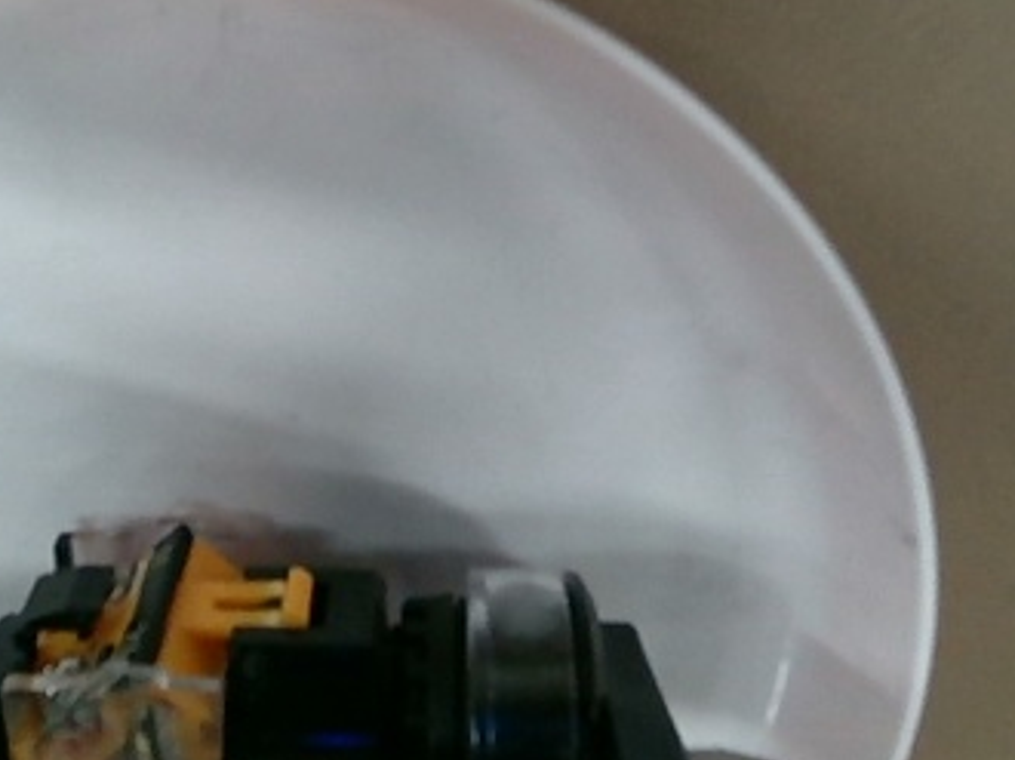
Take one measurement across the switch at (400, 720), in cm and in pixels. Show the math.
Physical size ≈ 7.1 cm
Opposite edges: (8, 726), (669, 717)
Apparent size = √((669 - 8)² + (726 - 717)²) = 661 px
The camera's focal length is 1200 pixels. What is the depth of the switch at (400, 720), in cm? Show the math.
Depth = focal length · physical size / apparent size = 1200 · 7.1 / 661 = 12.9 cm
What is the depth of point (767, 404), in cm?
14.2
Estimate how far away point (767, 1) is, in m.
0.132
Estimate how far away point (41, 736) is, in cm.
12.6
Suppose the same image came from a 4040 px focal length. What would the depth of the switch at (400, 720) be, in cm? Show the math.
Depth = focal length · physical size / apparent size = 4040 · 7.1 / 661 = 43.4 cm
